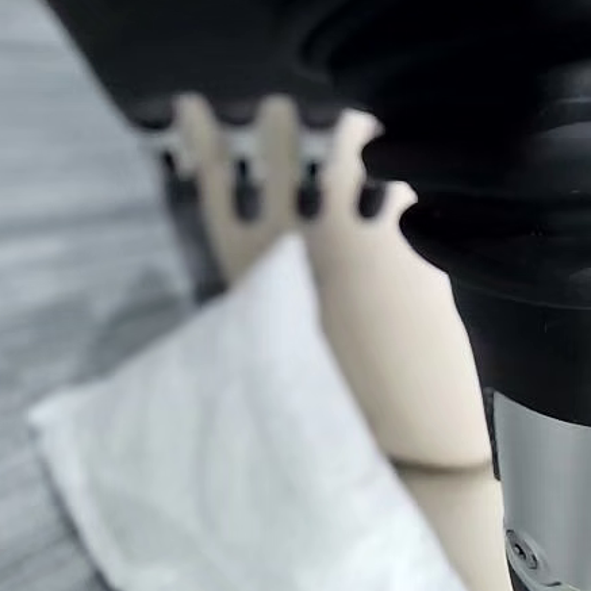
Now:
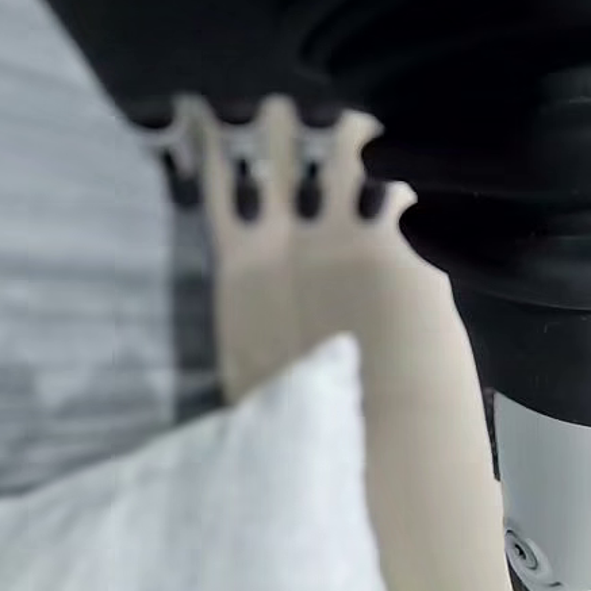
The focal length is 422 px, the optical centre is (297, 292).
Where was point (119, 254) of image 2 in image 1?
[116, 190]
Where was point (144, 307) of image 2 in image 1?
[149, 230]
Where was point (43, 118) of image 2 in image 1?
[11, 79]
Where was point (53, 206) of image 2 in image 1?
[48, 161]
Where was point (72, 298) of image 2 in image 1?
[91, 235]
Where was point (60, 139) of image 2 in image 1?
[31, 96]
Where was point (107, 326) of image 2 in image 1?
[125, 252]
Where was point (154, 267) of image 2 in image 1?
[148, 193]
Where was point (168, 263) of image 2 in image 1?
[158, 186]
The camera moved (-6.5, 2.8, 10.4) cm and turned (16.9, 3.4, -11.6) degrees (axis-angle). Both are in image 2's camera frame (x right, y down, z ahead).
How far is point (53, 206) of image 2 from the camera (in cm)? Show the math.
In image 1: (48, 161)
Lens distortion: small
With the camera's turn undone = (48, 161) rotated by (-16.9, -3.4, 11.6) degrees = (49, 239)
Parallax in y = 239 - 206 = 33 px
Pixels from centre = 239 - 292 = -53 px
Depth = (focal length · move down - pixels from centre · move ahead) / parallax = (422 · 2.8 - (-53) · 10.4) / 33 = (1181.6 - (-551.2)) / 33 = 1732.8 / 33 = 52.5 cm
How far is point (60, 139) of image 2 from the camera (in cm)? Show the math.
In image 1: (31, 96)
Lens distortion: small
With the camera's turn undone = (31, 96) rotated by (-16.9, -3.4, 11.6) degrees = (55, 181)
Parallax in y = 181 - 139 = 42 px
Pixels from centre = 181 - 292 = -111 px
Depth = (focal length · move down - pixels from centre · move ahead) / parallax = (422 · 2.8 - (-111) · 10.4) / 42 = (1181.6 - (-1154.4)) / 42 = 2336 / 42 = 55.6 cm
